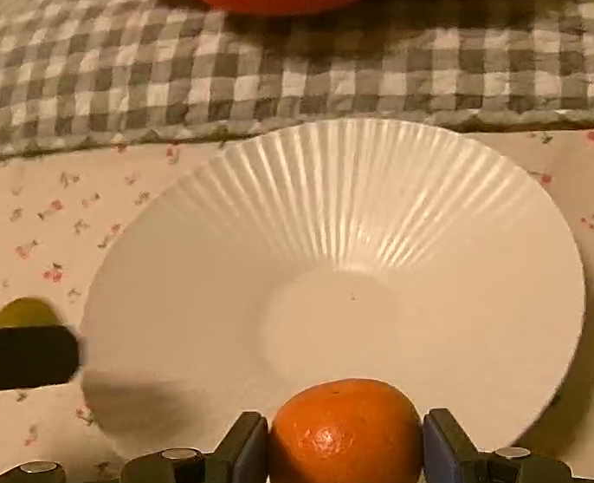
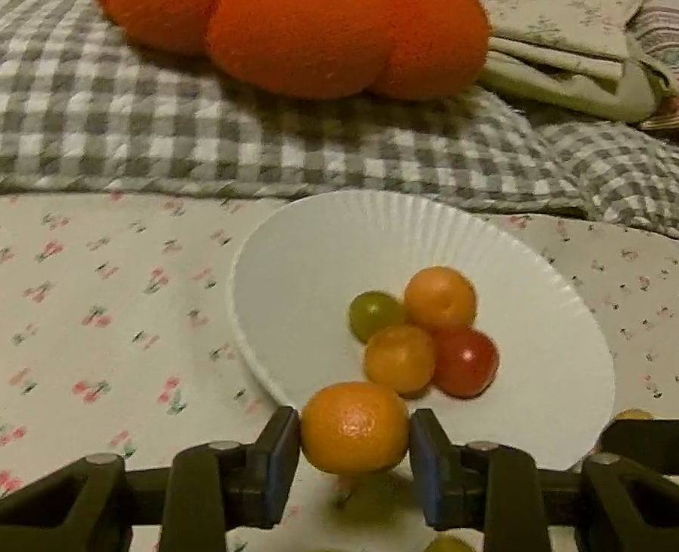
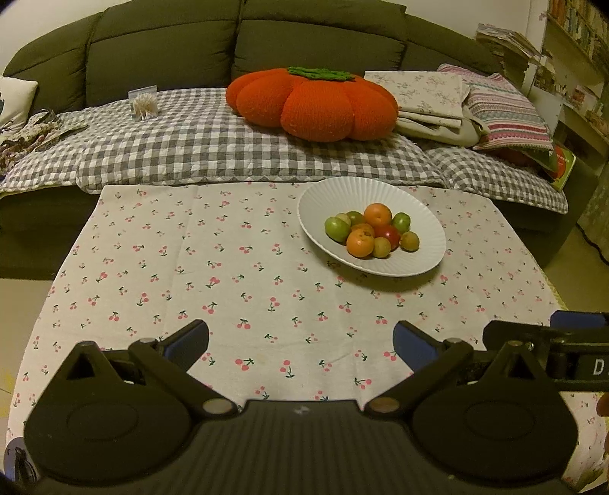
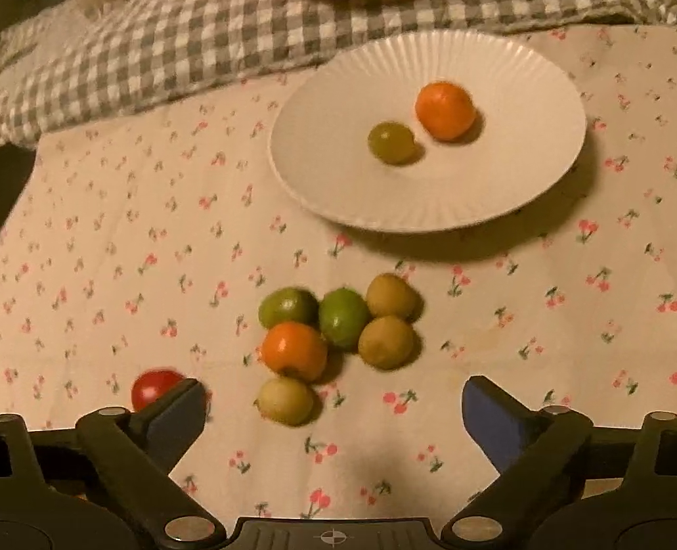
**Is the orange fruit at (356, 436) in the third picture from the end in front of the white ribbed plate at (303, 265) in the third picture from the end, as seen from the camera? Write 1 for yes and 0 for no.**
1

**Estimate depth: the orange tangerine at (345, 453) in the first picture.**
Around 0.119 m.

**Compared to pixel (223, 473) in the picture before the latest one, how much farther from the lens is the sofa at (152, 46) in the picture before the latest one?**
Around 0.631 m.

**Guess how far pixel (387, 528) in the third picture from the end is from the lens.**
Around 0.228 m.

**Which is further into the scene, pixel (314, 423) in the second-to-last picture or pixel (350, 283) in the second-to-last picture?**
Pixel (350, 283) in the second-to-last picture.

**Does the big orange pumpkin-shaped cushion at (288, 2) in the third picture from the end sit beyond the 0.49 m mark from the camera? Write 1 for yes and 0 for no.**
0

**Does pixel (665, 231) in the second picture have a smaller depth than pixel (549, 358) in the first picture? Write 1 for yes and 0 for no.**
0

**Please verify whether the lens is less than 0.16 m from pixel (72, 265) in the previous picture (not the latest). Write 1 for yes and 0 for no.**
0

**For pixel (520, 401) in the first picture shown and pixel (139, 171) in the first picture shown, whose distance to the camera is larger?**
Pixel (139, 171) in the first picture shown.

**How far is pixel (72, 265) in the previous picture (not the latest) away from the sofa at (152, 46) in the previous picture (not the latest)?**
Around 0.838 m.

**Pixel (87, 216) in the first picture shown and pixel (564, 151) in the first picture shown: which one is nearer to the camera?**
Pixel (564, 151) in the first picture shown.

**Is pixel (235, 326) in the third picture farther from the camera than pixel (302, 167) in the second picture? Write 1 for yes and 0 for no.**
0

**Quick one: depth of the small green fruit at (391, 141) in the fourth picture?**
Around 0.324 m.

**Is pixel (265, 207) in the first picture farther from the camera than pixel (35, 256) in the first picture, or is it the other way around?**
Pixel (35, 256) in the first picture.

